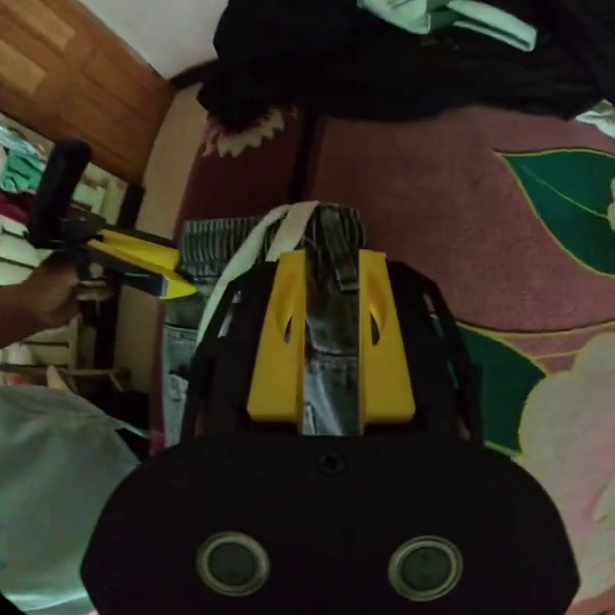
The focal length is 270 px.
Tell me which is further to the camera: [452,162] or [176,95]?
[176,95]

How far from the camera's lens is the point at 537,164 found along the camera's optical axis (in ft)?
0.604

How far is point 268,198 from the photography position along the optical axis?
11.48 inches

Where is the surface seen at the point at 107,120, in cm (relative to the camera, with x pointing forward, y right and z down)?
(121.1, -137.3, -114.5)

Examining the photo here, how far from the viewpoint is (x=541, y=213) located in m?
0.187

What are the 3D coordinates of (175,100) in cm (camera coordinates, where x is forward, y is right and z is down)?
(152.2, -107.2, -152.4)

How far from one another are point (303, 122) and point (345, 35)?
0.129 metres

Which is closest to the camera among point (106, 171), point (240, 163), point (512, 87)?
point (512, 87)

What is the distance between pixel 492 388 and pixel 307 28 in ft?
1.477

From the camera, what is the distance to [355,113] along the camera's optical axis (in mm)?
250

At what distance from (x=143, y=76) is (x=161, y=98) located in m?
0.231

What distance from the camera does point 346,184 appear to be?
0.846ft

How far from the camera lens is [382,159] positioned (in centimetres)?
24.4

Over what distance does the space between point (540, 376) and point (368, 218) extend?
0.229 metres

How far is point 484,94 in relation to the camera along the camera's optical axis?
0.190m

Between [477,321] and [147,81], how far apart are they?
2.339m

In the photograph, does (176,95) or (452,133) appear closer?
(452,133)

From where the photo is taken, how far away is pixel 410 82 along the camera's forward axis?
0.216 m

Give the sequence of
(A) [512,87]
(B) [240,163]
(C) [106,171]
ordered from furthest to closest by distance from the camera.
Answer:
(C) [106,171], (B) [240,163], (A) [512,87]

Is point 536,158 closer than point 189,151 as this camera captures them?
Yes

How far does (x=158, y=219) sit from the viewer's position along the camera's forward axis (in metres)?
1.461

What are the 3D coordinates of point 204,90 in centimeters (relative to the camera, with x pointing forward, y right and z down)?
(31.7, -17.3, -33.2)

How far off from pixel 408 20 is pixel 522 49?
149 millimetres
